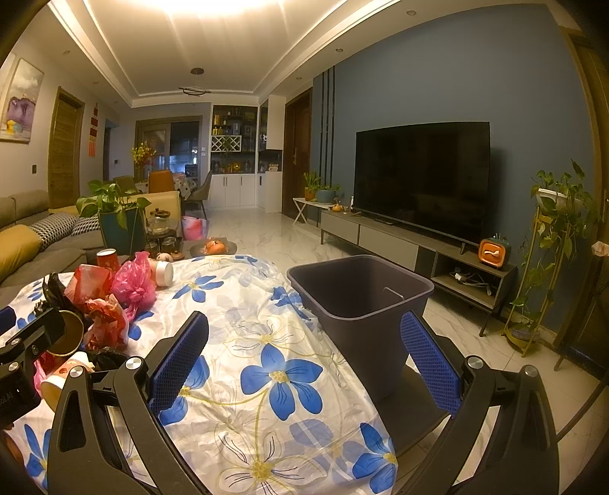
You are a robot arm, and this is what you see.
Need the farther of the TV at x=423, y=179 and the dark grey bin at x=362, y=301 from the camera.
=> The TV.
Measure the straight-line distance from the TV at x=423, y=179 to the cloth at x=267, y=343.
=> Approx. 175.9 cm.
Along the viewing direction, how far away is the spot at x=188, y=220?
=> Approx. 218.7 cm.
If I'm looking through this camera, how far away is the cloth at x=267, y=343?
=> Approx. 29.1 cm.
